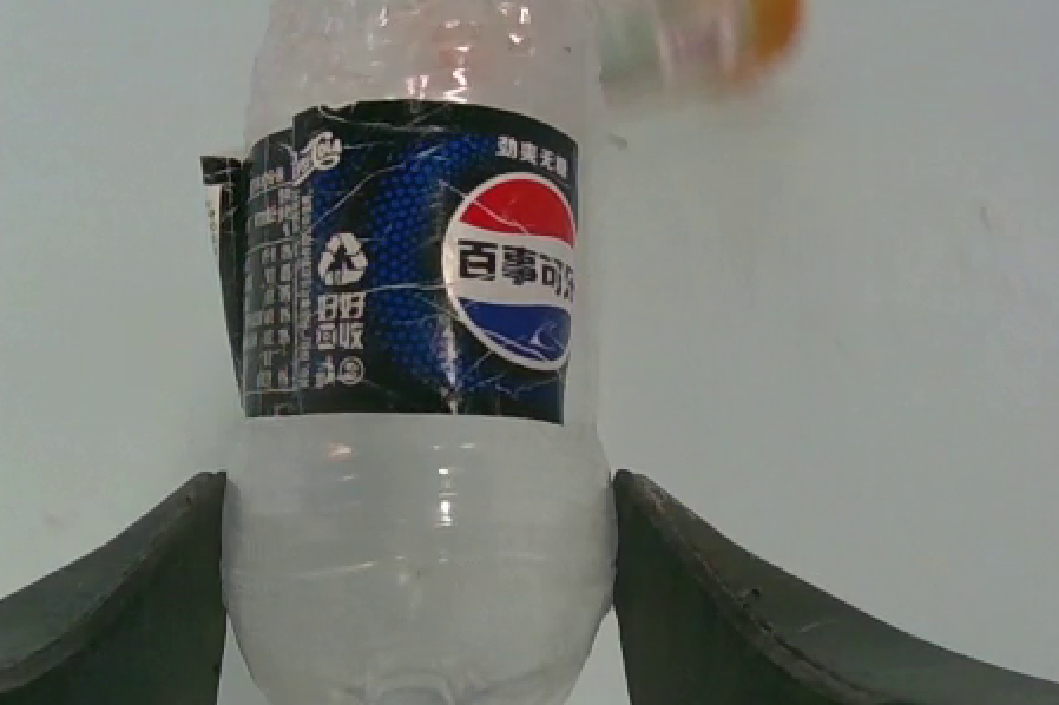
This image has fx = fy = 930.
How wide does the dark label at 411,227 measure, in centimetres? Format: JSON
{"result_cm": 4.7}
